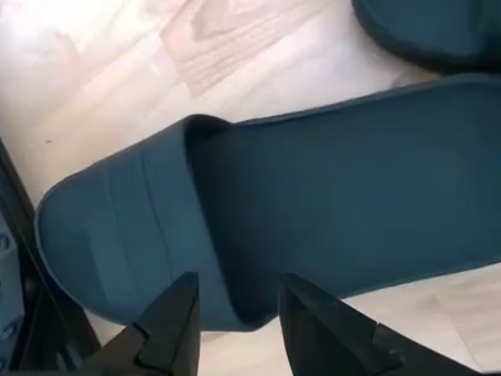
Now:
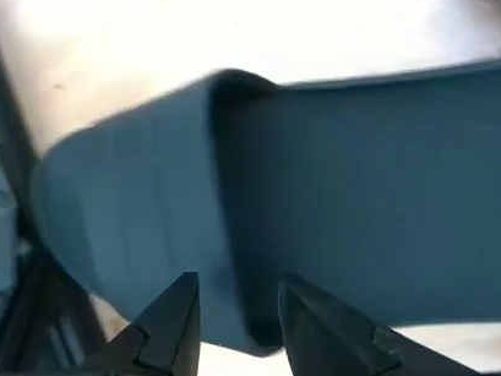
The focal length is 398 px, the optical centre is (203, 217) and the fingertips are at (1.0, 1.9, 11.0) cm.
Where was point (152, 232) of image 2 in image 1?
[147, 246]
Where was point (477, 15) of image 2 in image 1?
[367, 62]
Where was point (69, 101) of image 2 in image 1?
[59, 152]
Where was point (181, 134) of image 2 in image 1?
[167, 166]
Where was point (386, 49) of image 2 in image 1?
[306, 92]
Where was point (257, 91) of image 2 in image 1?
[219, 129]
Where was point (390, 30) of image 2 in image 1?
[307, 77]
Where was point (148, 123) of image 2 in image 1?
[138, 160]
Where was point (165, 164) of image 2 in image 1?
[154, 191]
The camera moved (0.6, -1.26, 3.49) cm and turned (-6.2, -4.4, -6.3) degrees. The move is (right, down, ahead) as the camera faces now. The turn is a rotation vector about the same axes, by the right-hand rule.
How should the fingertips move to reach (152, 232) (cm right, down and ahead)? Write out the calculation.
Same point in image 1: (147, 246)
Lens distortion: small
With the camera's turn undone = (147, 246) rotated by (6.2, 4.4, 6.3) degrees = (177, 198)
Parallax in y = 198 - 232 = -34 px
Pixels from centre = 198 - 217 = -19 px
Depth = (focal length * move down - pixels from centre * move ahead) / parallax = (398 * (-1.26) - (-19) * 3.49) / (-34) = (-501.48 - (-66.31)) / (-34) = -435.17 / (-34) = 12.8 cm
Right of the camera = (x - centre x) * depth / focal length = (152 - 203) * 12.8 / 398 = -1.6 cm
Down from the camera = (y - centre y) * depth / focal length = (232 - 217) * 12.8 / 398 = 0.5 cm
Offset = (right, down, depth) - fingertips = (-1.6, 0.5, 12.8) - (1.0, 1.9, 11.0) = (-2.6, -1.4, 1.8) cm
Would closing now pinch that exact spot? no
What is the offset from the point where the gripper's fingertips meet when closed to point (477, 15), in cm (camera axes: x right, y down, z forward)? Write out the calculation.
Same point in image 1: (367, 62)
Lens distortion: small
With the camera's turn undone = (367, 62) rotated by (6.2, 4.4, 6.3) degrees = (433, 26)
Parallax in x = 433 - 477 = -44 px
Pixels from centre = 433 - 203 = 230 px
Depth = (focal length * move right - pixels from centre * move ahead) / parallax = (398 * 0.6 - 230 * 3.49) / (-44) = (238.8 - 802.7) / (-44) = -563.9 / (-44) = 12.8 cm
Right of the camera = (x - centre x) * depth / focal length = (477 - 203) * 12.8 / 398 = 8.8 cm
Down from the camera = (y - centre y) * depth / focal length = (15 - 217) * 12.8 / 398 = -6.5 cm
Offset = (right, down, depth) - fingertips = (8.8, -6.5, 12.8) - (1.0, 1.9, 11.0) = (7.8, -8.4, 1.8) cm
Would closing now pinch that exact spot? no
